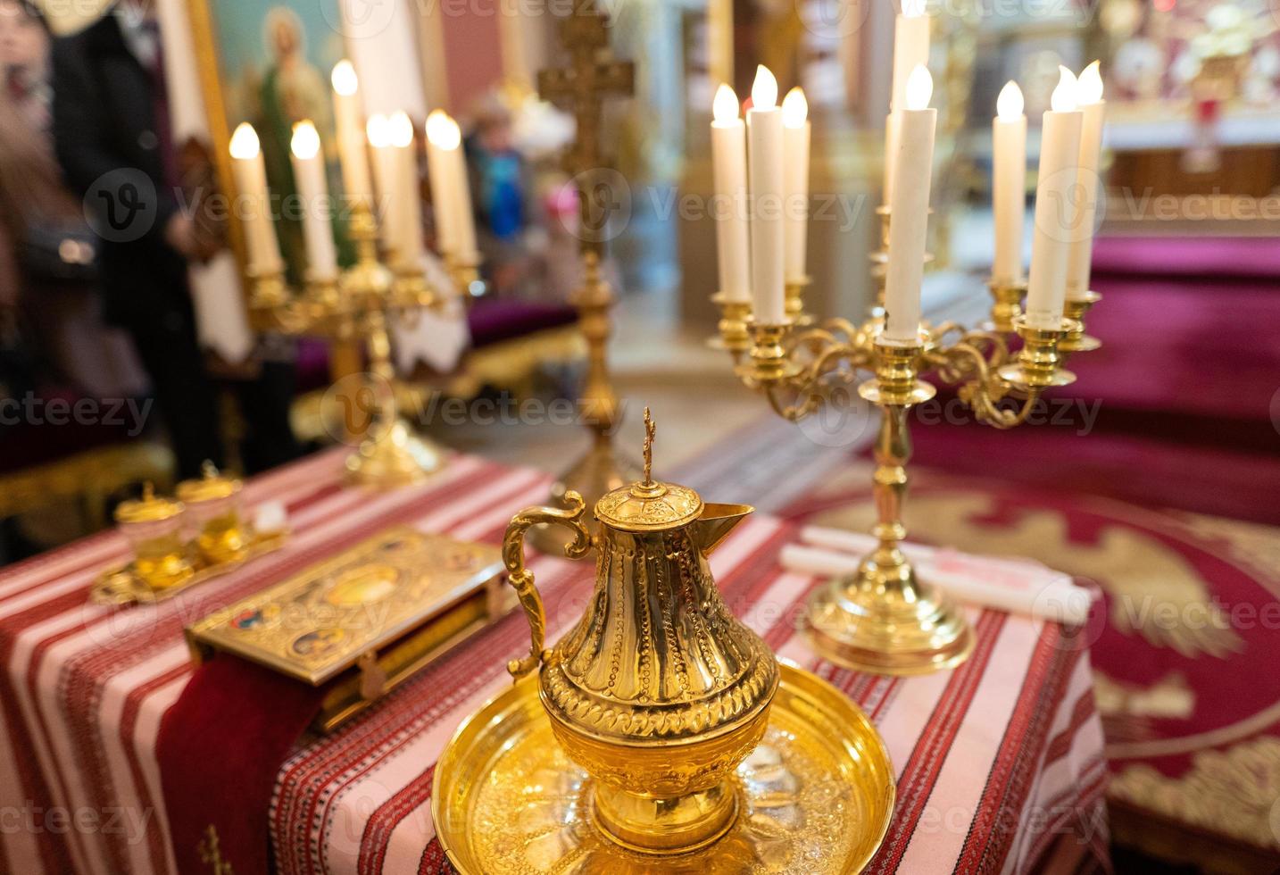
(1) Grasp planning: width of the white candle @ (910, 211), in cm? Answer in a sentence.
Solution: The white candle @ (910, 211) is roughly 2.6 cm across.
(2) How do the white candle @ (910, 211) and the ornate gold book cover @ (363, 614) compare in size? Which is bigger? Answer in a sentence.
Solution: Between the white candle @ (910, 211) and the ornate gold book cover @ (363, 614), the physically larger object is the ornate gold book cover.
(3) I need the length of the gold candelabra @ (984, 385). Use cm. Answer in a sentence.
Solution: The maximum extent of the gold candelabra @ (984, 385) is roughly 40.7 cm.
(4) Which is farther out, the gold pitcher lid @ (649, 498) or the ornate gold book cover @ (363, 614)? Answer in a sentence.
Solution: Of the gold pitcher lid @ (649, 498) and the ornate gold book cover @ (363, 614), the more distant from the viewpoint is the ornate gold book cover.
